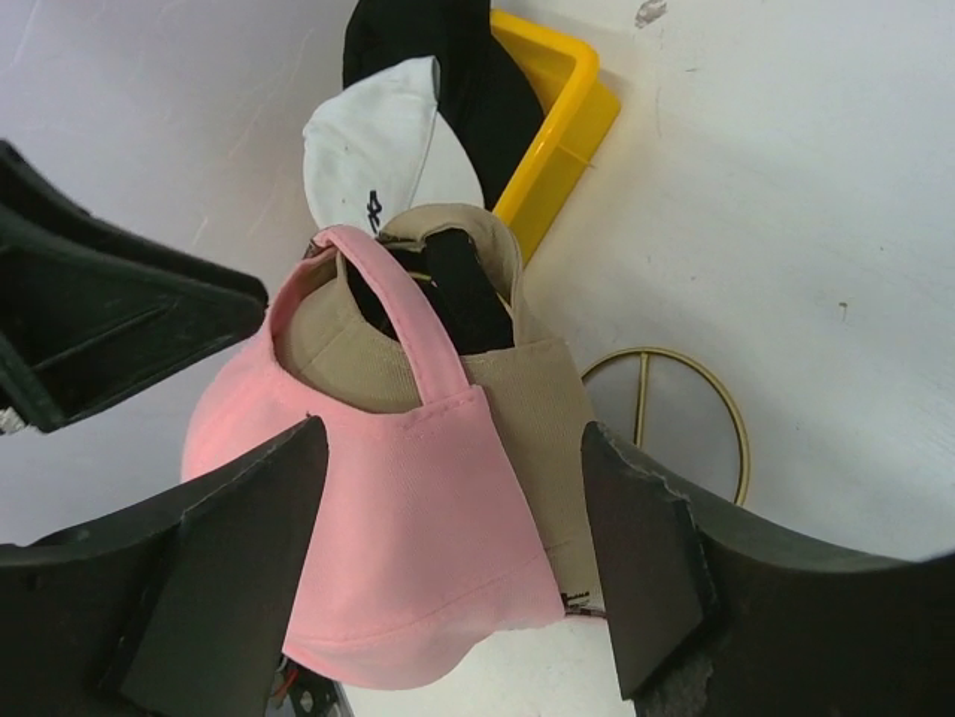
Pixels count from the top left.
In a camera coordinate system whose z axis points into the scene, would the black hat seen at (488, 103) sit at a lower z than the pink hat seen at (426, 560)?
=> no
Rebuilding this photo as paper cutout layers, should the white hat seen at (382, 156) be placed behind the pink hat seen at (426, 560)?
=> yes
